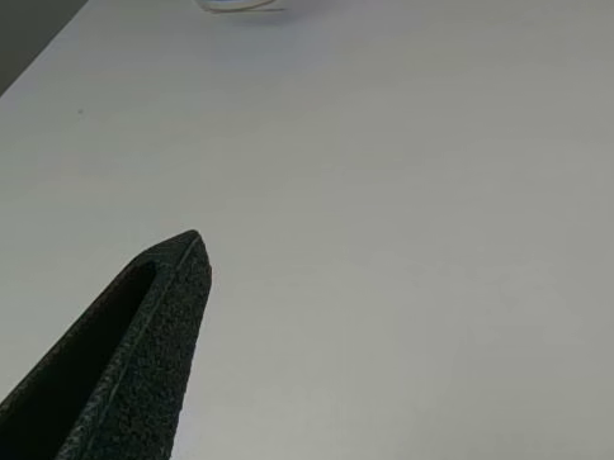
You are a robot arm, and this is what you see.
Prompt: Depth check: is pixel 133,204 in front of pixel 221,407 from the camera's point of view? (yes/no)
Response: no

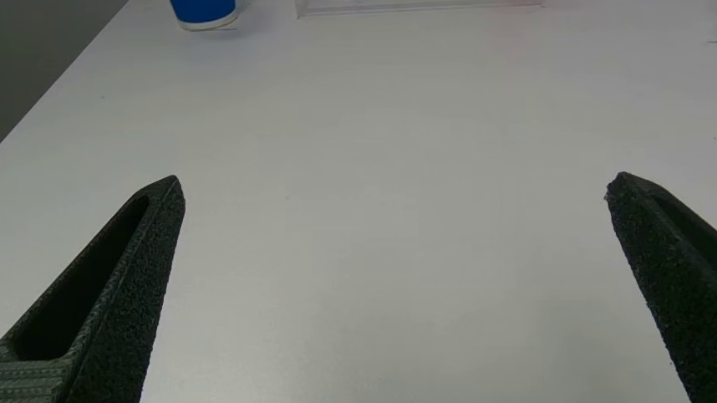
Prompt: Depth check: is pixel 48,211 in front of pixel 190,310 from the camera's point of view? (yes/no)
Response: no

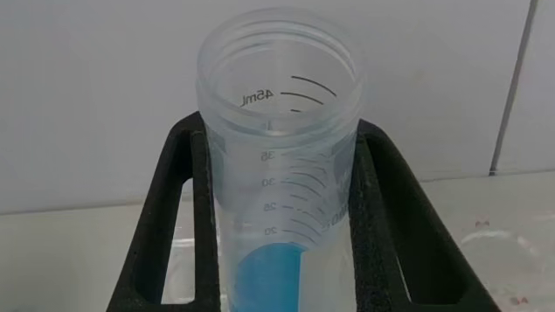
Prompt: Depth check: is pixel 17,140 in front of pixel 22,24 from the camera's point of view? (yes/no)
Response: no

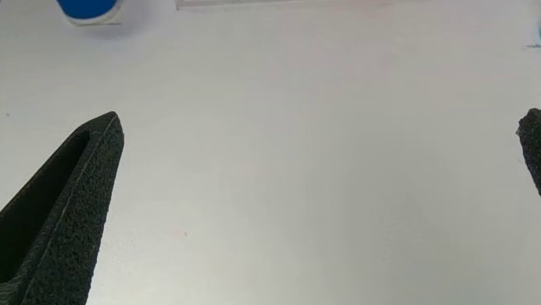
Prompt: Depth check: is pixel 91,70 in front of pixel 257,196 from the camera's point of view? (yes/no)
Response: no

